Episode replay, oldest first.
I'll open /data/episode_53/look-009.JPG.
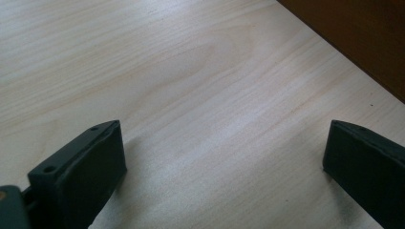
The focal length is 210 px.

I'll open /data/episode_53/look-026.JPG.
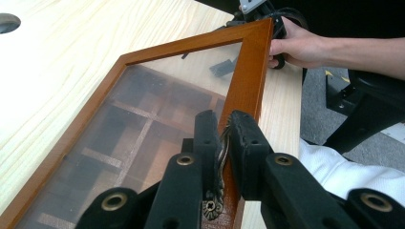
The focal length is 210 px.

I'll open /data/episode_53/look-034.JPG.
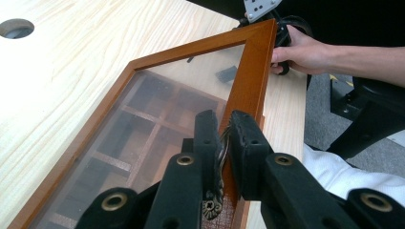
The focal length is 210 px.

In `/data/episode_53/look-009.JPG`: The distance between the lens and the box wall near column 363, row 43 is 0.116 meters.
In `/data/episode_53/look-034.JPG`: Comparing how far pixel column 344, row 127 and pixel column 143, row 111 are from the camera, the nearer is pixel column 143, row 111.
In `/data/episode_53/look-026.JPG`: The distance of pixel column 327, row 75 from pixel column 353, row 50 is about 1.378 meters.
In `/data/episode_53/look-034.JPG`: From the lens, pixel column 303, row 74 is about 0.434 meters away.
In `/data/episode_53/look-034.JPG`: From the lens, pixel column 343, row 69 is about 0.347 meters away.
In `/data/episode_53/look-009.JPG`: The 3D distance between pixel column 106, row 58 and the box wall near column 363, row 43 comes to 0.151 meters.
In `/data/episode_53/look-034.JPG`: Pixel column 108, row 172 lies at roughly 0.210 meters from the camera.
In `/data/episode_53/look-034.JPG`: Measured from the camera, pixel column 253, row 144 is 0.077 meters away.
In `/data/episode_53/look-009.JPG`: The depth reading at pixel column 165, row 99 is 0.116 meters.
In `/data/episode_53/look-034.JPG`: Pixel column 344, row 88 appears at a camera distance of 1.491 meters.
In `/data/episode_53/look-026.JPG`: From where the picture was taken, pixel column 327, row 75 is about 1.515 meters away.
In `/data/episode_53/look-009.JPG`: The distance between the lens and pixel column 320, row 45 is 0.132 meters.
